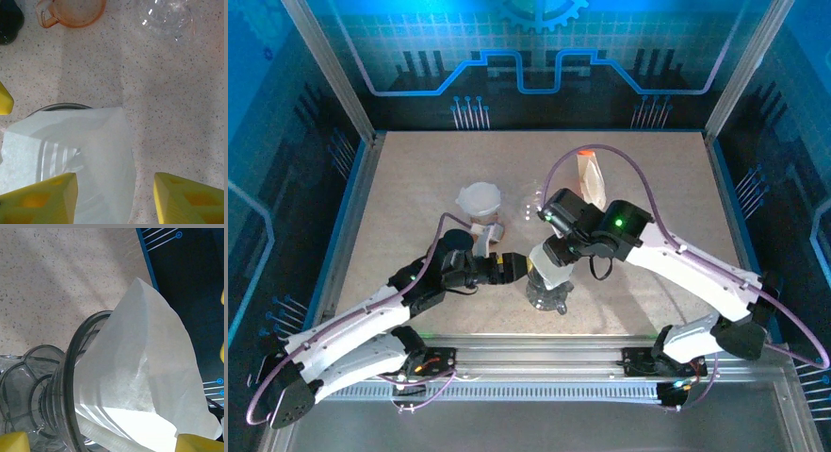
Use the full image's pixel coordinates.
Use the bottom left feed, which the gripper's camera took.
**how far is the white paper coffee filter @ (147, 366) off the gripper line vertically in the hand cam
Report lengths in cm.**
Jog 2.1cm up.

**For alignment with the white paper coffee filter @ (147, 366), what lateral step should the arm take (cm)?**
2.0cm to the right, roughly.

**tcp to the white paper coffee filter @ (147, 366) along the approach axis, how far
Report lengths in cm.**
Roughly 2.7cm ahead of the tips.

